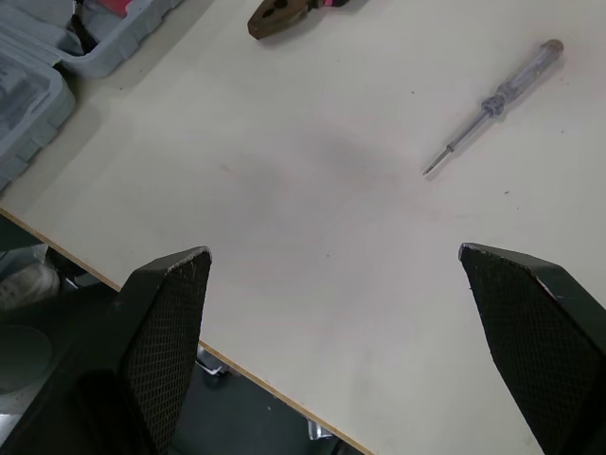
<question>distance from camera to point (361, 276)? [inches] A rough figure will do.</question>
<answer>8 inches</answer>
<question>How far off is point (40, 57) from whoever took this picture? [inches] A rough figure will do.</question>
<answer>10 inches</answer>
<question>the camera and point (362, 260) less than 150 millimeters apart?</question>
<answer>No</answer>
